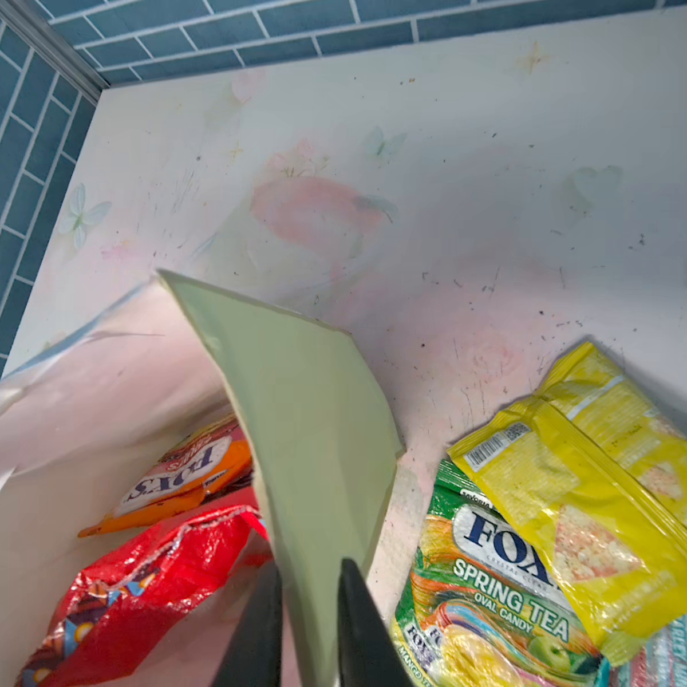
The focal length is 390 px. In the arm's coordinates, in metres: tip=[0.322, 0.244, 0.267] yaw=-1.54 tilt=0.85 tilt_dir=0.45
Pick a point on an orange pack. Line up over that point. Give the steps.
Orange pack: at (204, 468)
Where the gripper would land: (298, 581)
Error right in the image: about -0.122 m
Error up in the image: about 0.030 m
Image right, in the arm's axes = (cos(yaw), sin(yaw)) = (cos(-1.54), sin(-1.54)) = (0.031, -1.000)
Image up, in the arm's axes = (-sin(yaw), cos(yaw)) = (1.000, 0.031)
Move = error right * image right + error up * image up = -0.122 * (0.031, -1.000) + 0.030 * (1.000, 0.031) = (0.026, 0.123) m
Target = tip + move = (0.322, 0.244) + (0.026, 0.123) = (0.348, 0.367) m
Length of the move = sqrt(0.026^2 + 0.123^2) = 0.126 m
Lined up before the move (within 0.02 m)? 0.126 >= 0.02, so no
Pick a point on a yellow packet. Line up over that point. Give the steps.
Yellow packet: at (646, 523)
Where the gripper would land: (298, 581)
Error right in the image: about 0.129 m
Error up in the image: about -0.001 m
Image right, in the arm's axes = (cos(yaw), sin(yaw)) = (cos(-1.54), sin(-1.54)) = (0.031, -1.000)
Image up, in the arm's axes = (-sin(yaw), cos(yaw)) = (1.000, 0.031)
Move = error right * image right + error up * image up = 0.129 * (0.031, -1.000) + (-0.001) * (1.000, 0.031) = (0.003, -0.129) m
Target = tip + move = (0.322, 0.244) + (0.003, -0.129) = (0.325, 0.115) m
Length of the move = sqrt(0.003^2 + (-0.129)^2) = 0.129 m
Lined up before the move (within 0.02 m)? 0.129 >= 0.02, so no
